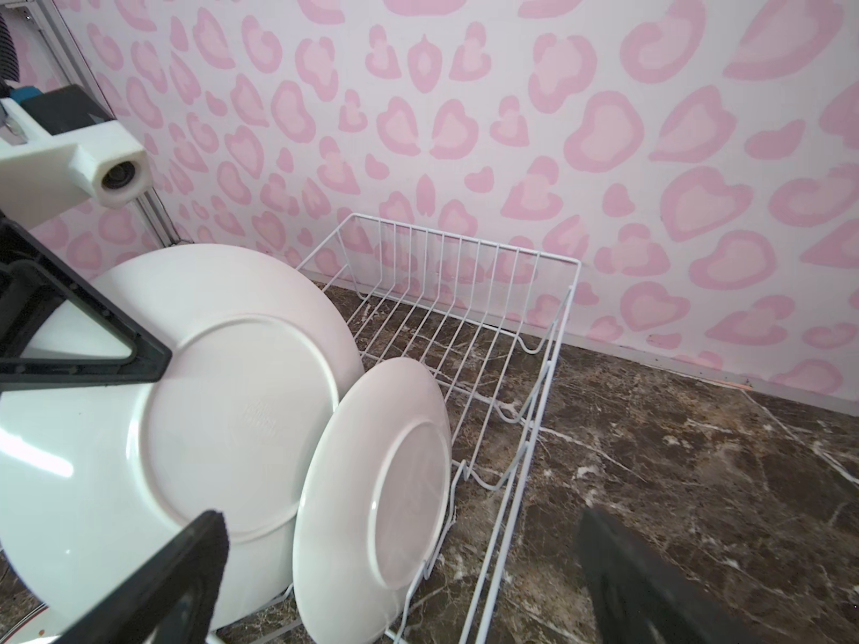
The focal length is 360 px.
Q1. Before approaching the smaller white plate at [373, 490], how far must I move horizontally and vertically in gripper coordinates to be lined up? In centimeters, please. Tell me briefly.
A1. Move the gripper 1.7 centimeters left and 9.7 centimeters down.

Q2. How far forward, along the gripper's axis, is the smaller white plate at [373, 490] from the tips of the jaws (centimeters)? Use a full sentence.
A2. Moving straight along its axis, the tool tip reaches the level of the smaller white plate at [373, 490] after 9.3 centimeters.

